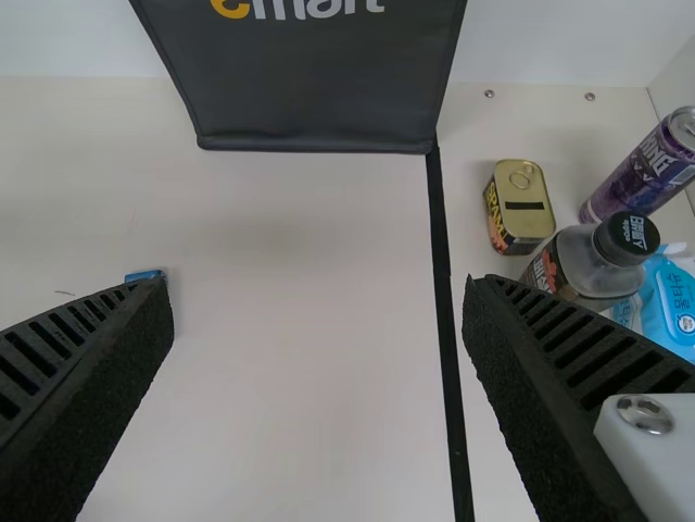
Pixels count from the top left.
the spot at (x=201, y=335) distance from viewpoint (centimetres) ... 44.3
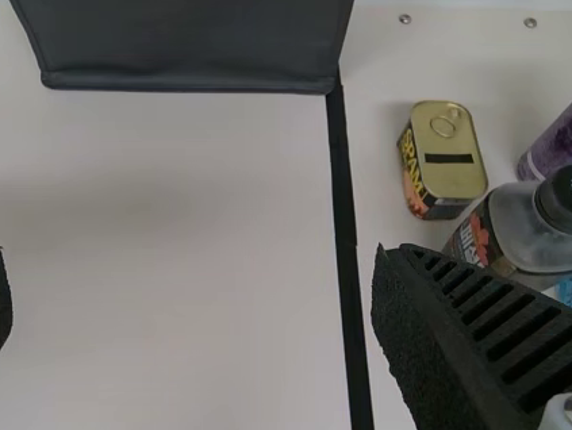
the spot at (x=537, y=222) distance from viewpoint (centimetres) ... 35.9
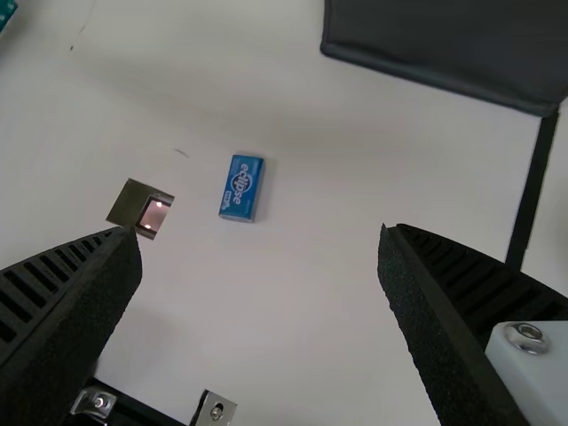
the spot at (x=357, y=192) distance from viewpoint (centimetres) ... 41.6
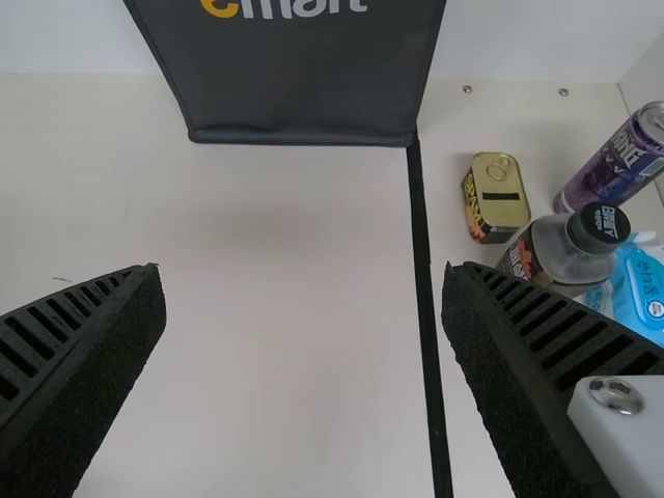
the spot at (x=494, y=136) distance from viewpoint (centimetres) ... 55.3
